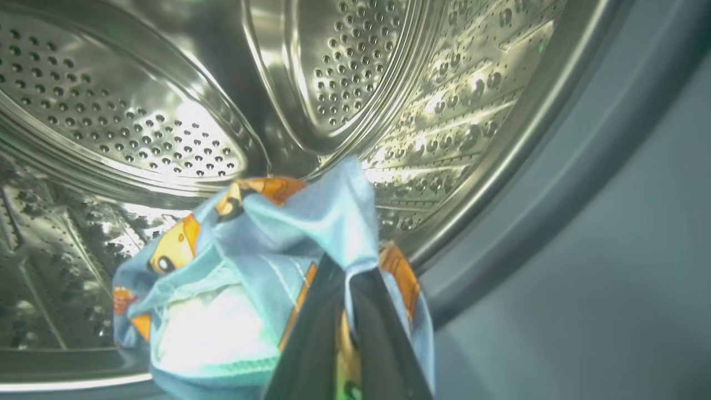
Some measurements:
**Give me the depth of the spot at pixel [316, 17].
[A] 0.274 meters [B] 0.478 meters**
A

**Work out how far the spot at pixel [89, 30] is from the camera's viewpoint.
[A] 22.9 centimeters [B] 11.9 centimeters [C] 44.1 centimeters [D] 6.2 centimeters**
A

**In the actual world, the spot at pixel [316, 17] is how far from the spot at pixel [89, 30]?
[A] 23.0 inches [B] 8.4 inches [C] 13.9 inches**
B

